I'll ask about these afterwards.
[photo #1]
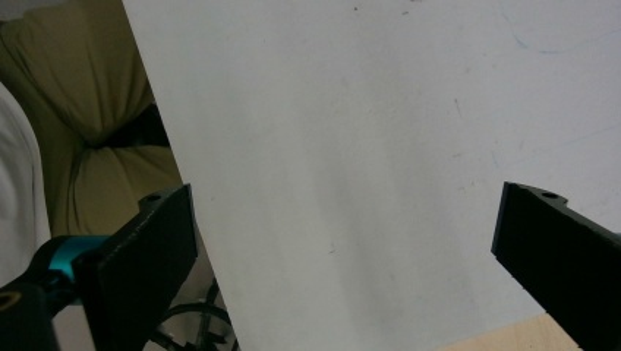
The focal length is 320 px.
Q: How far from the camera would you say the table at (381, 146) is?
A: Approximately 26.6 cm.
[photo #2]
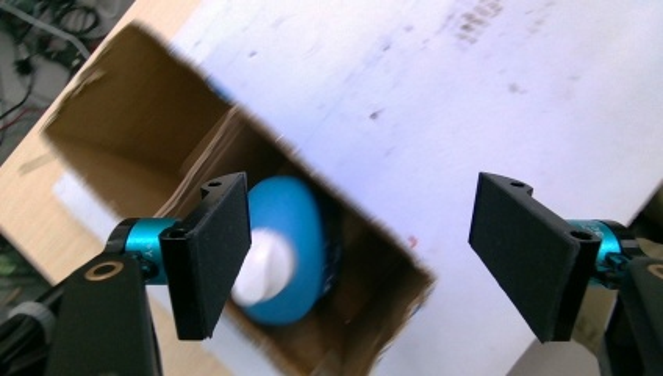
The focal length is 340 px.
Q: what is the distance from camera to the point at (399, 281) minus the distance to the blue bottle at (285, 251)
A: Approximately 11.5 cm.
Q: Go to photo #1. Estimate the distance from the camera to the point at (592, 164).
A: Approximately 25.8 cm.
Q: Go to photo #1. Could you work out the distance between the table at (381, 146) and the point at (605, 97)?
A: Approximately 18.6 cm.
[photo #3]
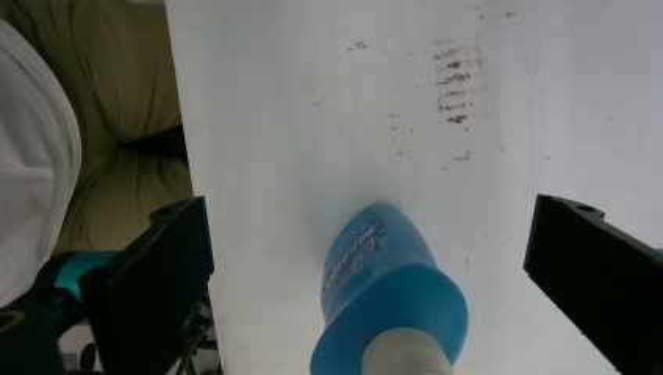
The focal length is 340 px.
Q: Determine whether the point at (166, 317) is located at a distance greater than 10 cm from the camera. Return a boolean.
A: False
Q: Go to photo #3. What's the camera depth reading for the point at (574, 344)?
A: Approximately 31.0 cm.
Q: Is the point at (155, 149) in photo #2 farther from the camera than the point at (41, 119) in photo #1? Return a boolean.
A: False
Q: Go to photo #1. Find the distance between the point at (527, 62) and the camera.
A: Approximately 26.1 cm.
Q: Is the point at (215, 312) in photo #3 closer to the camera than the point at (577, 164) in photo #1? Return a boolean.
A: False
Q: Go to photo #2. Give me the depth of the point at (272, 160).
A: Approximately 30.9 cm.
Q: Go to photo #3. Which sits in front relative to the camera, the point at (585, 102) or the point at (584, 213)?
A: The point at (584, 213).
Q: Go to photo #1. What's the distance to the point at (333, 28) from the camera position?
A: Approximately 26.9 cm.
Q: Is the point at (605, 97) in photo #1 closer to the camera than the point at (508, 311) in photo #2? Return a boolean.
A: True
